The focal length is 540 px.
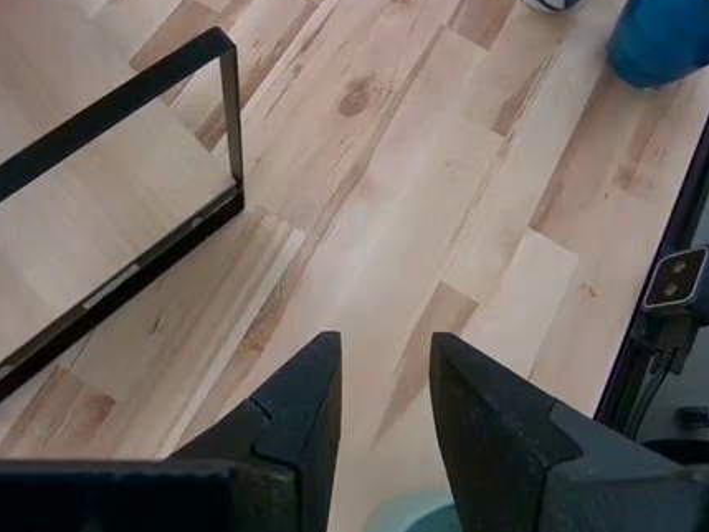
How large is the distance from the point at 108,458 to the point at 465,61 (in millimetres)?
376

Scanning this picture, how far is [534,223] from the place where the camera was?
1.287ft

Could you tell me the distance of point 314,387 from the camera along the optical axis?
0.077 meters

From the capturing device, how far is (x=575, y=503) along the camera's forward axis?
0.180 feet

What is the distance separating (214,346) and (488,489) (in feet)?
0.931

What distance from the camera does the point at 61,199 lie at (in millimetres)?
303

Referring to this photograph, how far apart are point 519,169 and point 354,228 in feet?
0.446

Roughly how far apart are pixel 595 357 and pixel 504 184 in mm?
138

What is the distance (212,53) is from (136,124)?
0.509 ft

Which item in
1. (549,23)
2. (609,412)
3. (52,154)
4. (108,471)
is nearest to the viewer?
(108,471)

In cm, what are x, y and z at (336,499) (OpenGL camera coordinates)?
(-1.1, -14.2, -32.4)

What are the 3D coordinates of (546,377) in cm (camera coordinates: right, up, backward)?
(12.9, -7.5, -36.3)

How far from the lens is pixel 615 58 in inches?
17.01

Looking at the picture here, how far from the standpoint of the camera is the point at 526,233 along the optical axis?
0.389 meters

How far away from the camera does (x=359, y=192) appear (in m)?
0.380

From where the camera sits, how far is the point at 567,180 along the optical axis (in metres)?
0.406

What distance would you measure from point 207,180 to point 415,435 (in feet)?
0.670

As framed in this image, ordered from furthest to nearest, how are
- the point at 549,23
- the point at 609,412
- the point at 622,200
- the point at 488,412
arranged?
the point at 549,23 > the point at 622,200 > the point at 609,412 > the point at 488,412

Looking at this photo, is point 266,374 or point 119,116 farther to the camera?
point 266,374

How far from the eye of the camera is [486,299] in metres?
0.372

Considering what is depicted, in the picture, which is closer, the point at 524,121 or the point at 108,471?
the point at 108,471

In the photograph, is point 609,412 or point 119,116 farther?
point 609,412

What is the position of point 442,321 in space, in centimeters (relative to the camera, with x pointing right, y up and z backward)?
(5.9, -3.7, -36.3)
